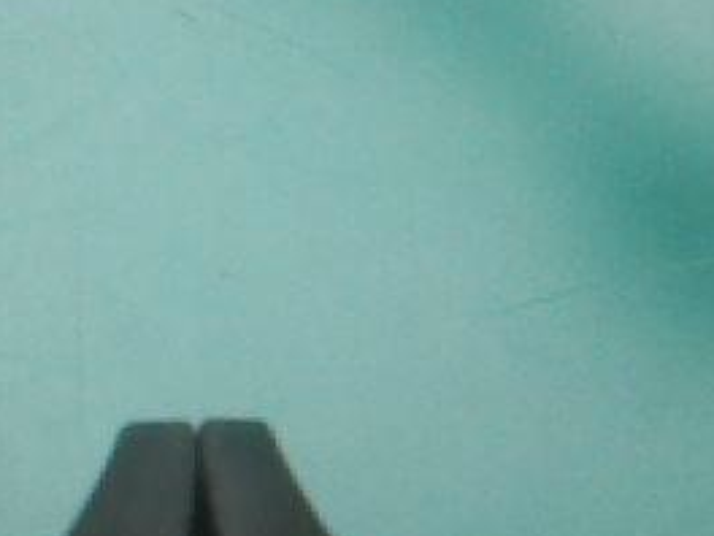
State how much farther from the camera the surface at (455, 33) is than the surface at (112, 307). Report lengths in m. Round it. Tell me briefly. I'd say 0.05 meters.
how far away is the surface at (160, 14) from the camera in this shot
Report lengths in m. Round it. Tell me briefly. 0.35 meters, roughly.
Now find how far the surface at (131, 326) is from the surface at (306, 106). Report lengths in m. Round it. Tell me briefly. It's about 0.08 meters.
Report the depth value at the surface at (477, 350). Report lengths in m. Round it. Tell me briefly. 0.36 meters or so.
